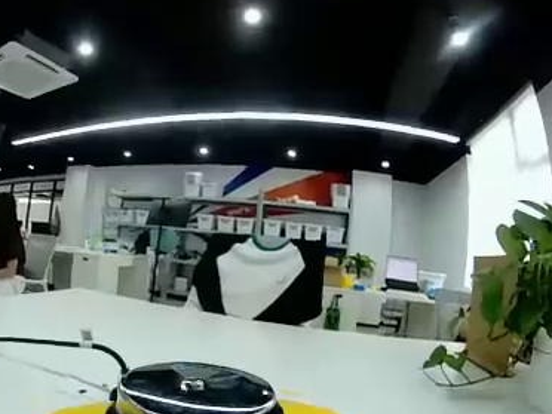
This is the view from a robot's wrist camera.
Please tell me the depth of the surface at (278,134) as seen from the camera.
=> It's about 4.9 metres away.
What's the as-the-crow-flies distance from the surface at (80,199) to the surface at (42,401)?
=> Straight line: 5.5 metres.
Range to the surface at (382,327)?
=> Somewhere near 3.5 metres.
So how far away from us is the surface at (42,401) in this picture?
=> Maybe 0.2 metres.
